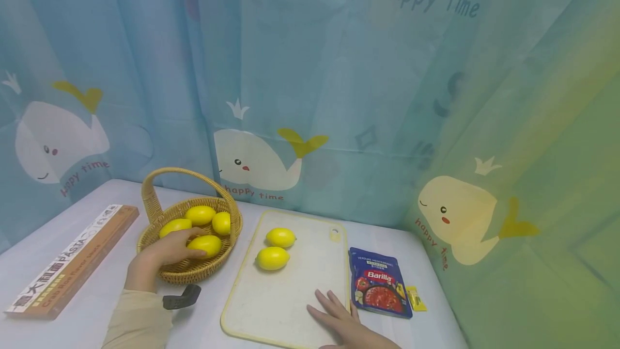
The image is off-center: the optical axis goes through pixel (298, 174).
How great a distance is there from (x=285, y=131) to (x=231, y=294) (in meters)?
0.409

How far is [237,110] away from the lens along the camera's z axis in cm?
50.9

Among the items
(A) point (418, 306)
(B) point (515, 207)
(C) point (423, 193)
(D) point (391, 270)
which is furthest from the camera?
(C) point (423, 193)

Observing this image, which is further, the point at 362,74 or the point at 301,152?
the point at 301,152

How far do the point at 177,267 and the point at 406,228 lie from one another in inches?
26.26

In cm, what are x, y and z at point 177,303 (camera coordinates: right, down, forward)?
(-20.3, 24.1, 38.7)

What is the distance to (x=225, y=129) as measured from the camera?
0.553 m

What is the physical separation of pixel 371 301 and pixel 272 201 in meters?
0.393

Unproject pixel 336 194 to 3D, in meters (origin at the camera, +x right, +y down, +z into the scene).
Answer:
(0.110, 0.064, 0.664)

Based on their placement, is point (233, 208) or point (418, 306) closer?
point (233, 208)

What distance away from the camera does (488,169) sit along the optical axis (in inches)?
19.58

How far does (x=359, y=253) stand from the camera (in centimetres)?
62.2

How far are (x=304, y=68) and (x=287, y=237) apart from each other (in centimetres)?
43.7

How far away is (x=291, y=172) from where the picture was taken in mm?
612

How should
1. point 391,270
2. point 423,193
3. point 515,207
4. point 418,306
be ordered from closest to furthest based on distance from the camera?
point 515,207 < point 418,306 < point 391,270 < point 423,193

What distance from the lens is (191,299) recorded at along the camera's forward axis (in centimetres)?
40.1

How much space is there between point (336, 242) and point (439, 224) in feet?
0.952

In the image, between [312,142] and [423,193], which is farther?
[423,193]

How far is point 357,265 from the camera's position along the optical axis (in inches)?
23.18

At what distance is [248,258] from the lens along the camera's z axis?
1.854 ft

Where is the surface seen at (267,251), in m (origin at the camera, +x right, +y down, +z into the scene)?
(-0.072, 0.202, 0.539)

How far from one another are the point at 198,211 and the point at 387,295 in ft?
1.687

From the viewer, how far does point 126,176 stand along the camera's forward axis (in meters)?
0.744
